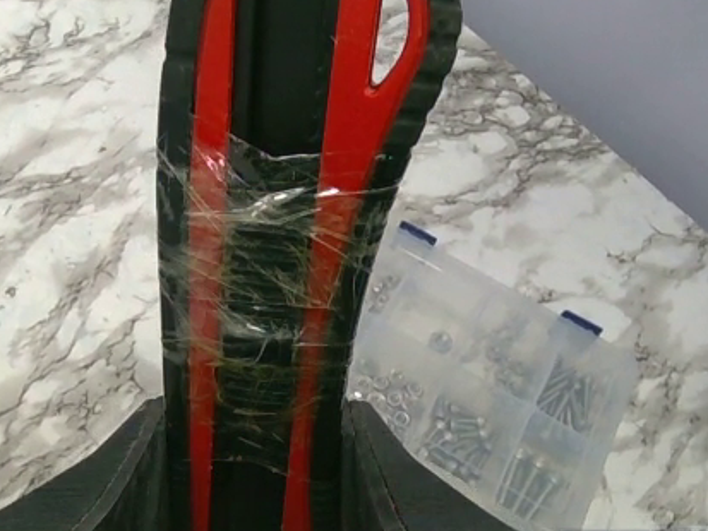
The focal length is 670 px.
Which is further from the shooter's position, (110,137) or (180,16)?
(110,137)

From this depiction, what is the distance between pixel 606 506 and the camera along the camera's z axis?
0.418 m

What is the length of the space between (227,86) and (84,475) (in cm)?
5.9

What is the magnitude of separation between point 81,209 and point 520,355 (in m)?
0.307

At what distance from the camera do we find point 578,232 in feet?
1.753

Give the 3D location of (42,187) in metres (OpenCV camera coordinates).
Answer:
(-0.219, -0.055, 0.460)

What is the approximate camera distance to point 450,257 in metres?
0.445

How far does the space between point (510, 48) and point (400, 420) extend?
40.1cm

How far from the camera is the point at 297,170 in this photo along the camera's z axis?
3.80 inches

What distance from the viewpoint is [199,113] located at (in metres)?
0.095

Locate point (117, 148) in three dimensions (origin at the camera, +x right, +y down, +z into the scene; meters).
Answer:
(-0.175, -0.086, 0.492)

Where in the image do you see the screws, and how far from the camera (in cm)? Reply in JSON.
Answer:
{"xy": [458, 427], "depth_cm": 38.4}

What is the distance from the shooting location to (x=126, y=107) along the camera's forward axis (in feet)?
1.687

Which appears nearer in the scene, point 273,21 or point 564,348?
point 273,21

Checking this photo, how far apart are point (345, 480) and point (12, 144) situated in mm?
453

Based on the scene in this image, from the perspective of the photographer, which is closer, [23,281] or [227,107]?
[227,107]

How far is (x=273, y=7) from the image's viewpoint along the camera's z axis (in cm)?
9.2

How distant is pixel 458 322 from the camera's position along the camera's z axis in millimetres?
422
